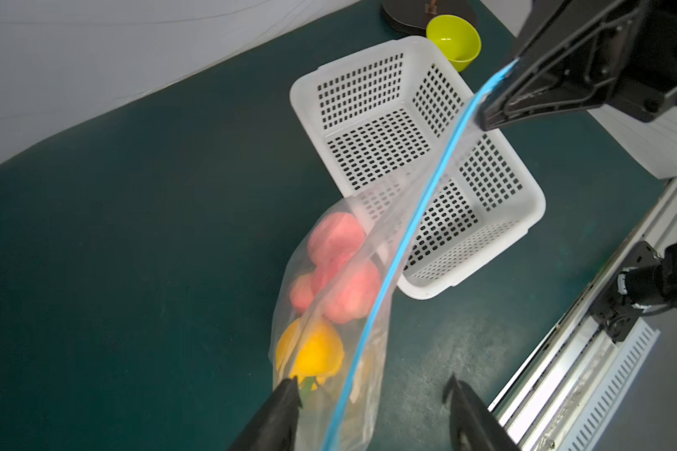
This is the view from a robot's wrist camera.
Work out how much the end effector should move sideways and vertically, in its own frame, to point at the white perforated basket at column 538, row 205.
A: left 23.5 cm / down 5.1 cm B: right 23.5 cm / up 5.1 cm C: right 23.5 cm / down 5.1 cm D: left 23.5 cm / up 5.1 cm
C

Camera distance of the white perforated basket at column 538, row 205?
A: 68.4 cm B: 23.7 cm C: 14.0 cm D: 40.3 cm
D

